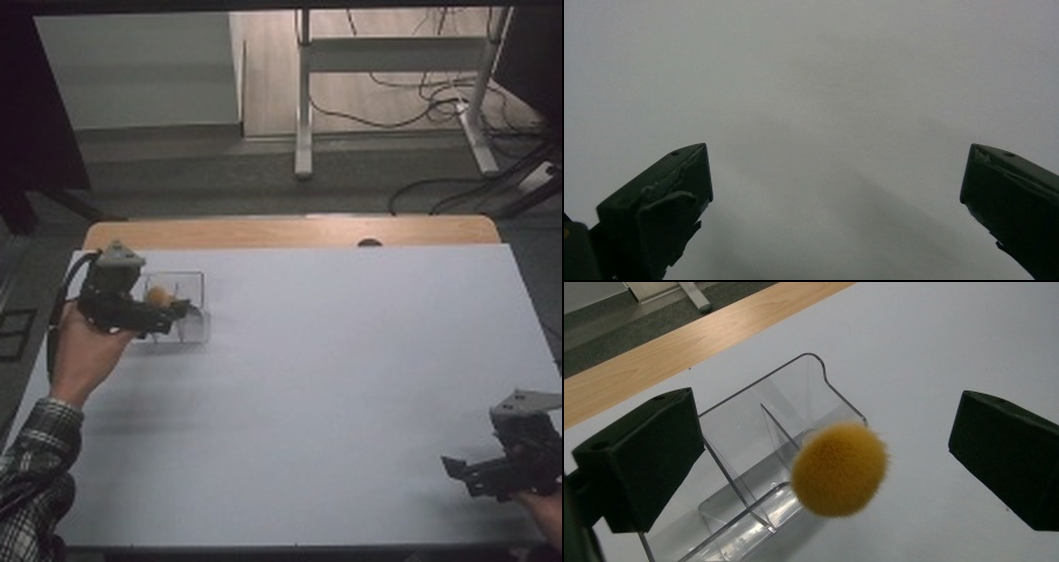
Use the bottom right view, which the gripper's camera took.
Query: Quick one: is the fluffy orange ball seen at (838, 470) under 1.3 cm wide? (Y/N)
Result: N.
